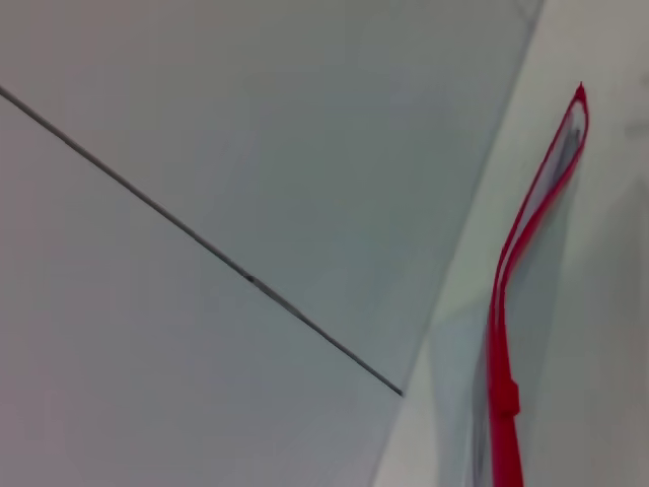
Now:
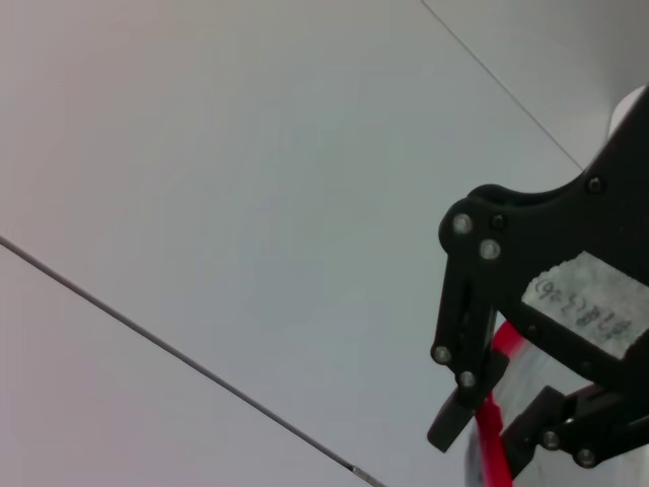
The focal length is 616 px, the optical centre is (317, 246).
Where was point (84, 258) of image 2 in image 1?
out of view
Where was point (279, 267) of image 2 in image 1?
[192, 49]
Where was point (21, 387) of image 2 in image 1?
out of view
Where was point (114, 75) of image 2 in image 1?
out of view
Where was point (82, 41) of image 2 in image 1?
out of view
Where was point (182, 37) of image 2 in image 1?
out of view
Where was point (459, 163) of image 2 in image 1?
out of view
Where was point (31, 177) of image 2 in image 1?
out of view
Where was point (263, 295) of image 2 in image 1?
[171, 78]
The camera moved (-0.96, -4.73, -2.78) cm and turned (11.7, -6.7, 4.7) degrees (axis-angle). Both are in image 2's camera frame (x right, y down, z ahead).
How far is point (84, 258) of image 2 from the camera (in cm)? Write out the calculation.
In image 1: out of view, so can't triangulate
Depth: about 33.7 cm
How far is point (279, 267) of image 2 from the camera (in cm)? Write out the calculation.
In image 1: (192, 49)
Lens distortion: small
With the camera's turn undone = (192, 49) rotated by (-11.7, 6.7, -4.7) degrees = (260, 190)
Shift in y = 190 - 267 = -77 px
Pixels from centre = 190 - 246 = -56 px
Depth = (focal length * move down - pixels from centre * move ahead) / shift = (616 * (-4.73) - (-56) * (-2.78)) / (-77) = (-2913.68 - 155.68) / (-77) = -3069.36 / (-77) = 39.9 cm
